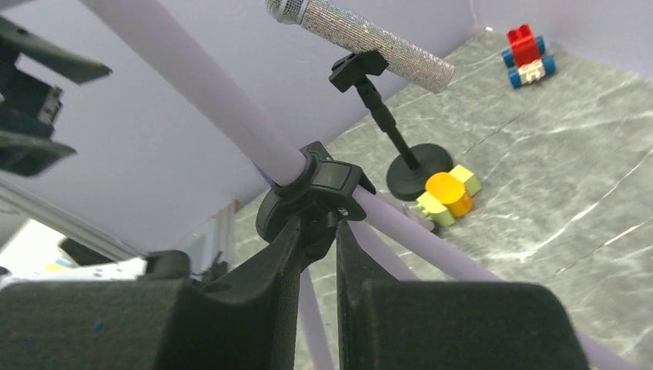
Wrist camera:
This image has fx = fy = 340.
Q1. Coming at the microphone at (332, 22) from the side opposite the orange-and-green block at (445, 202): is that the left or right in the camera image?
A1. Left

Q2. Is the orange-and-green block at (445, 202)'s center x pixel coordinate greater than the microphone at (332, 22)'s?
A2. Yes

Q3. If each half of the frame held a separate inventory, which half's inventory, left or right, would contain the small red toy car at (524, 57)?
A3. Right

